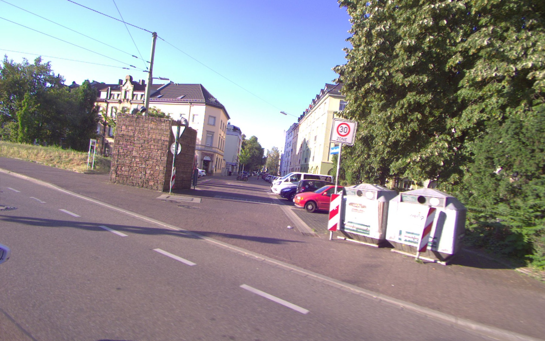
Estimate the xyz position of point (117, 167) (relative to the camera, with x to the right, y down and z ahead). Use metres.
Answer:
(-7.97, -0.51, 14.25)

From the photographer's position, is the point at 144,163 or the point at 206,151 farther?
the point at 206,151

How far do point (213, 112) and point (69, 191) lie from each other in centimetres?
3862

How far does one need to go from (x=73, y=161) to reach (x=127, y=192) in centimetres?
1110

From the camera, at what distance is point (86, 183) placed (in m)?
13.2

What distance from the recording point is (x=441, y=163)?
9999 mm

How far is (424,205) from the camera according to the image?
314 inches

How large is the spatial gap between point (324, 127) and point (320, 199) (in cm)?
3025

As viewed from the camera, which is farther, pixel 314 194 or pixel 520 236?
pixel 314 194

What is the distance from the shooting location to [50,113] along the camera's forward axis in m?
40.4

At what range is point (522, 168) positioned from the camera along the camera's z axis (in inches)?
305

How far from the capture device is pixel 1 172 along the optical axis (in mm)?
13392

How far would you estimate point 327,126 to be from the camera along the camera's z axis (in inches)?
1639

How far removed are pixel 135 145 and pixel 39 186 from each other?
4310 millimetres

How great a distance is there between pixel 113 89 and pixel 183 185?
50.0 metres

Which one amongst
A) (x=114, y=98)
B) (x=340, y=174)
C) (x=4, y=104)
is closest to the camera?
(x=340, y=174)

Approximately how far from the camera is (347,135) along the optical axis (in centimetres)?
790

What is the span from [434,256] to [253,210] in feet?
24.0

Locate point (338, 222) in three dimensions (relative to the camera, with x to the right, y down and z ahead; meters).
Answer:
(1.83, 1.20, 7.93)

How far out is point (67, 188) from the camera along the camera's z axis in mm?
10666

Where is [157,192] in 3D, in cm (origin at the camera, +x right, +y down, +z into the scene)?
(-574, 68, 1380)

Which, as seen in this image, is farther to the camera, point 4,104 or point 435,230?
point 4,104

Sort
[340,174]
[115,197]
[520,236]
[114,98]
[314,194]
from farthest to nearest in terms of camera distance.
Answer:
[114,98], [340,174], [314,194], [115,197], [520,236]
